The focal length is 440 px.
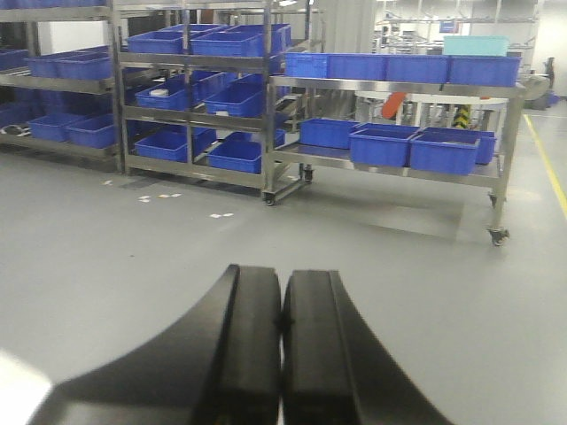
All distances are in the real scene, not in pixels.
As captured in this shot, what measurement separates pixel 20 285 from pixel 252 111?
63.62 inches

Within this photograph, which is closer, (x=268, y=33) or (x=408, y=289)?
(x=408, y=289)

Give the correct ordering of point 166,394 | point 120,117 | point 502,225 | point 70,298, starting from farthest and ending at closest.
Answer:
1. point 120,117
2. point 502,225
3. point 70,298
4. point 166,394

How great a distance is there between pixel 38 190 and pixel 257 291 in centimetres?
354.1

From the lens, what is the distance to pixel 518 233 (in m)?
2.449

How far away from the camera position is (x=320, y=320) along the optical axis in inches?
3.49

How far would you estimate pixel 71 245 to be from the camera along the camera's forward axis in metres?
2.375

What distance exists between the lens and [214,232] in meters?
2.483

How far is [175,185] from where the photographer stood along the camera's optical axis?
3221 mm

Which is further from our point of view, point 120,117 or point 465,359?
point 120,117

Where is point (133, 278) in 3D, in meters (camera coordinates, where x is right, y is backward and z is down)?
(-0.644, -2.023, 0.397)

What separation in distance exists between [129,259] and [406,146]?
5.037 ft

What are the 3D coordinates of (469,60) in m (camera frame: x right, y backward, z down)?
(1.038, -2.294, -0.699)

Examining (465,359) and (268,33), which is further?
(268,33)

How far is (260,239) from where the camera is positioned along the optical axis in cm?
239.2

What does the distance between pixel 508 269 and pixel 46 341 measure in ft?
6.717

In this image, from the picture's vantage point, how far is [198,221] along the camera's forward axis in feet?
8.649

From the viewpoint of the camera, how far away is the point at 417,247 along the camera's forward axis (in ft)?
7.514

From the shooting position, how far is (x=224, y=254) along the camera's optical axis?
2243 millimetres

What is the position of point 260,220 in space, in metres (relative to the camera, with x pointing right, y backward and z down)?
(-0.068, -2.657, 0.165)

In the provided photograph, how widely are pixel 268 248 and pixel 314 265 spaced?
285mm

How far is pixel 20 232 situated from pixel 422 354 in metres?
2.309

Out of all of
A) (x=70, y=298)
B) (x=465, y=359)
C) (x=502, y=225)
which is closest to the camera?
(x=465, y=359)
